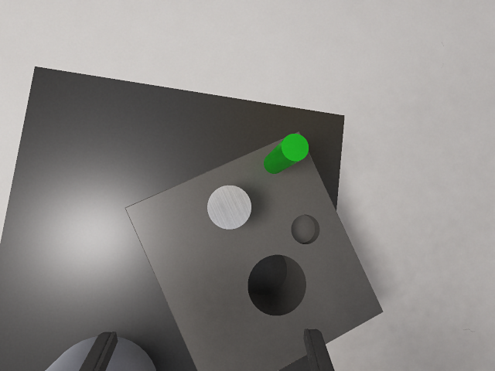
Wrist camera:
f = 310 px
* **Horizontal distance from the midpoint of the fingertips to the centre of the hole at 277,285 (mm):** 42mm
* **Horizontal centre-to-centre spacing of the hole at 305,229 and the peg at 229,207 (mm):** 54mm
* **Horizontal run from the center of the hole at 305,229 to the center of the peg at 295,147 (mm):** 48mm
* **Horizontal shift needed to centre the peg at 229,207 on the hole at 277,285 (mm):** 59mm
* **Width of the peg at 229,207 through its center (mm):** 25mm
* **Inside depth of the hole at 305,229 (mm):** 9mm
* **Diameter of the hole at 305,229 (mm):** 20mm
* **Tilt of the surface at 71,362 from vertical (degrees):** 0°
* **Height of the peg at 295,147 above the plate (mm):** 52mm
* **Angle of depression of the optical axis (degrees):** 81°
